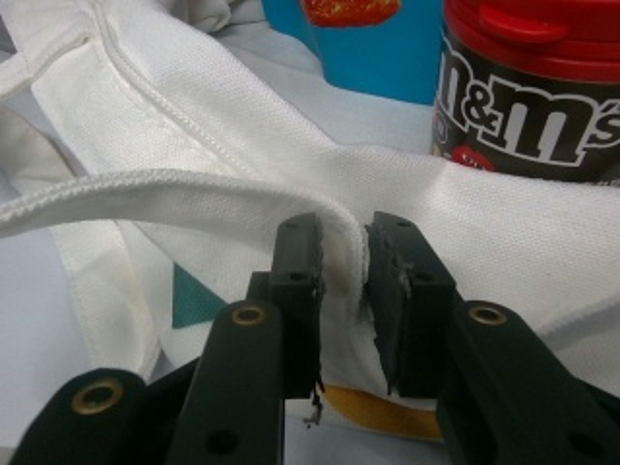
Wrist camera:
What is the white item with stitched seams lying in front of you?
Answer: A white cloth bag
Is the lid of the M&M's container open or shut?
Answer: The lid of the M&M's container is shut.
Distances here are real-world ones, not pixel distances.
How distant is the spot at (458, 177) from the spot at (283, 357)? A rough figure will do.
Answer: approx 66 millimeters
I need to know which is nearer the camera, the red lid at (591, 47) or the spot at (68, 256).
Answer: It's the red lid at (591, 47).
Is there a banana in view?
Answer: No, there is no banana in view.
